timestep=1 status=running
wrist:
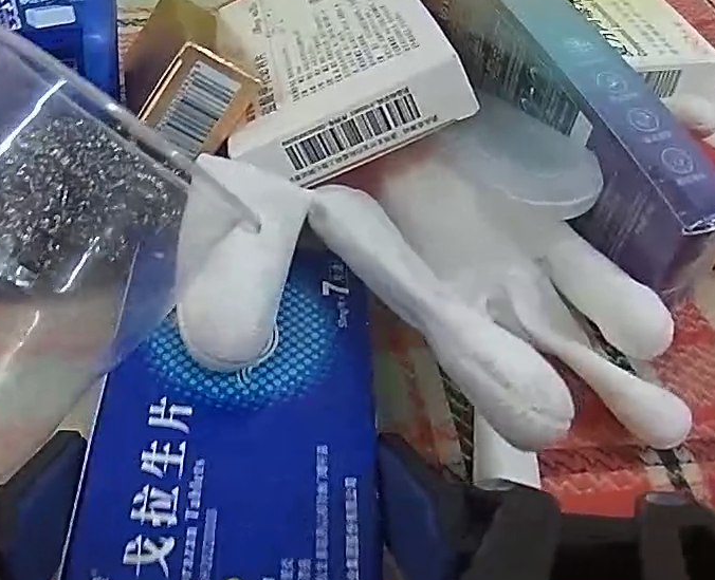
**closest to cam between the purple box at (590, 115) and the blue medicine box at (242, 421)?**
the blue medicine box

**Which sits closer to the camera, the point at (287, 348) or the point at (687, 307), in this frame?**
the point at (287, 348)

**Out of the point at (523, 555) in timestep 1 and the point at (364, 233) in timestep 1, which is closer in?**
the point at (523, 555) in timestep 1

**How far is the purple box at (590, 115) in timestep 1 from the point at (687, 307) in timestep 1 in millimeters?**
~77mm

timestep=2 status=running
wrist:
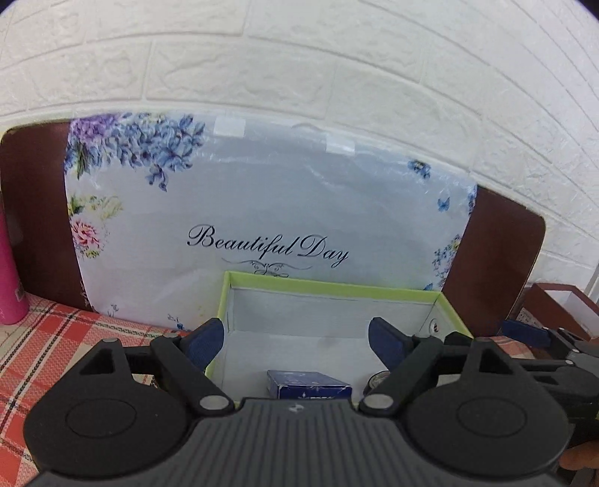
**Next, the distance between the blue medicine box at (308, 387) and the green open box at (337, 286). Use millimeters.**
~149mm

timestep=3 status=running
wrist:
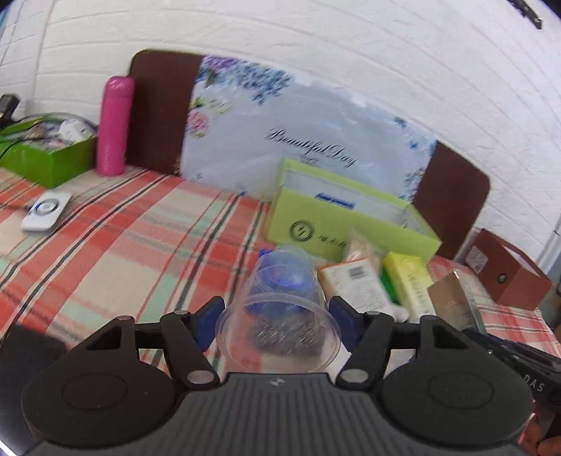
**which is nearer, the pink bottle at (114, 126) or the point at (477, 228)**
the pink bottle at (114, 126)

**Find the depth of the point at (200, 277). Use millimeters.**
~288mm

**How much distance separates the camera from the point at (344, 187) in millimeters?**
~487mm

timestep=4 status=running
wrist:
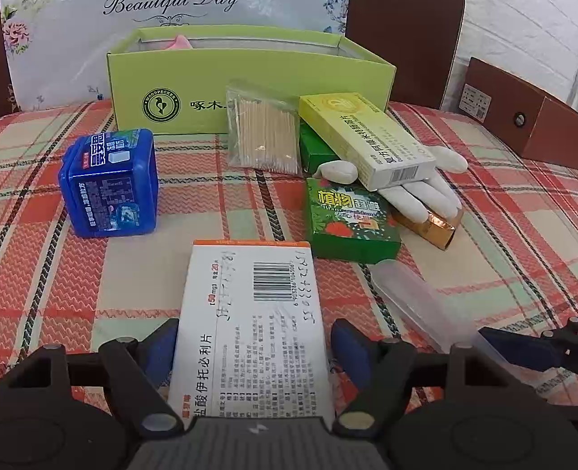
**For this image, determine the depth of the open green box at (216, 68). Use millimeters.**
~265mm

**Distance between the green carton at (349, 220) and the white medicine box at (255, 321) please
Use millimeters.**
~103mm

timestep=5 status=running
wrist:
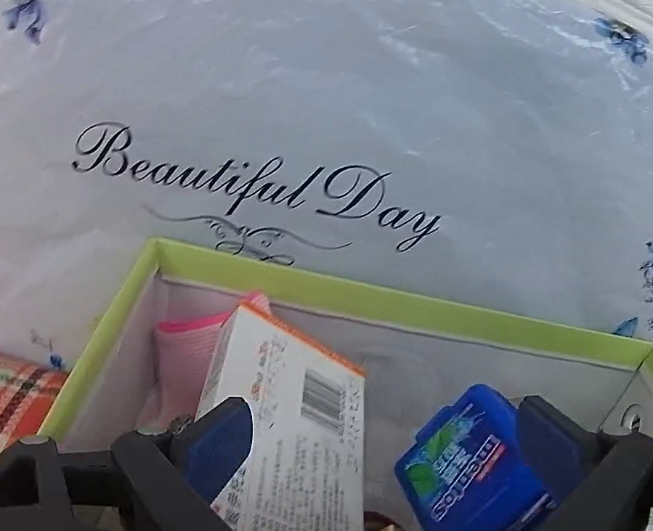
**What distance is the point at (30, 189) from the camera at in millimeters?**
~236mm

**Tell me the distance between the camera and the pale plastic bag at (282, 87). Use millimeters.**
~216mm

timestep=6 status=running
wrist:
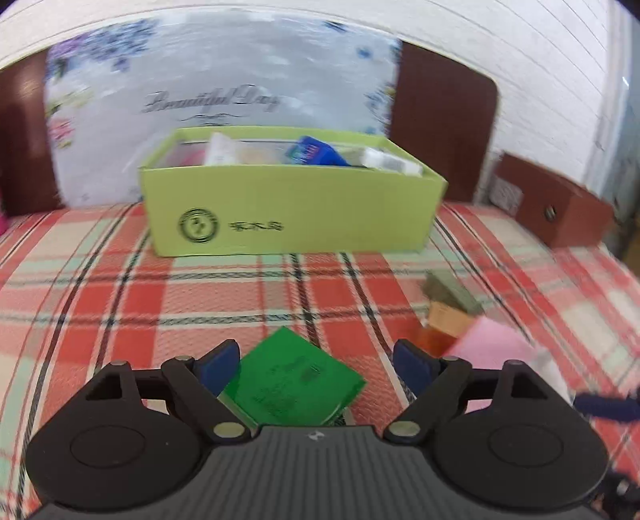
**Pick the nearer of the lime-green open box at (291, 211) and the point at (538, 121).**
the lime-green open box at (291, 211)

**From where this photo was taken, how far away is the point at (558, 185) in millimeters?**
~342mm

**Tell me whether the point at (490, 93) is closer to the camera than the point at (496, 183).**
yep

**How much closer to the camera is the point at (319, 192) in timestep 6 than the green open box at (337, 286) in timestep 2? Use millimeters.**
73mm

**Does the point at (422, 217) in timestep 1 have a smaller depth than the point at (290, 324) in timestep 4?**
nope

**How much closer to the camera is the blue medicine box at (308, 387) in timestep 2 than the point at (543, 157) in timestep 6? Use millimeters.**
307mm

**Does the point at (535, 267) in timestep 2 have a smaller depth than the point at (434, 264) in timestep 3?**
yep

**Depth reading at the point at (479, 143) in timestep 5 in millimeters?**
~226mm

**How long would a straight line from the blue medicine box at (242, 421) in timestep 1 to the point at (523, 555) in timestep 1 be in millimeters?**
~71mm

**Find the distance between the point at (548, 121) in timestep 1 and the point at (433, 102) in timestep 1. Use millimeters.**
~32mm

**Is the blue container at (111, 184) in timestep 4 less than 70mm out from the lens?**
nope

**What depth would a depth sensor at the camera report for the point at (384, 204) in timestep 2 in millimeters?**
~282mm

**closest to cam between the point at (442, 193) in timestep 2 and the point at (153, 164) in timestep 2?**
the point at (153, 164) in timestep 2

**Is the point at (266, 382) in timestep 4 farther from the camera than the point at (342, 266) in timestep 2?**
nope

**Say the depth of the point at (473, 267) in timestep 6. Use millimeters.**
~308mm

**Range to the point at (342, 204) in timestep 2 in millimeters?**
~277mm

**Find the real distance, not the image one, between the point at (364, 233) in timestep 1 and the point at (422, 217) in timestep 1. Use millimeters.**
~20mm

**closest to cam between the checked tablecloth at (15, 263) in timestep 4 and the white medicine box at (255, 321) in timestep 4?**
the white medicine box

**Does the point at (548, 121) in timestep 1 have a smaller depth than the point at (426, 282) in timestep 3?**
yep

